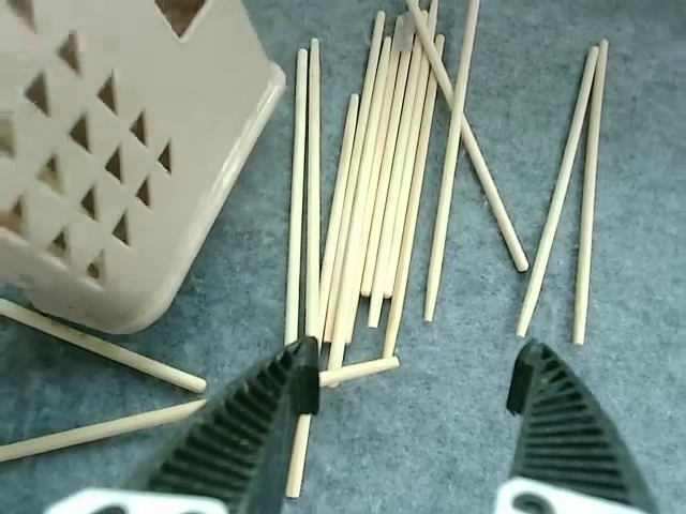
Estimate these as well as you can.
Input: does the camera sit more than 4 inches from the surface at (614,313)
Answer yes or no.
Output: yes
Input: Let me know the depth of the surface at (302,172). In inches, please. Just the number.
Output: 9.2
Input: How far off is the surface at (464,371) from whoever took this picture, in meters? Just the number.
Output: 0.213
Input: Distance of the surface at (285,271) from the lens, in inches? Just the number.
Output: 8.6
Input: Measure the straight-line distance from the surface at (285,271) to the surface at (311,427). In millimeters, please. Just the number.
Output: 68
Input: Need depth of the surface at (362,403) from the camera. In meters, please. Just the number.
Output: 0.203
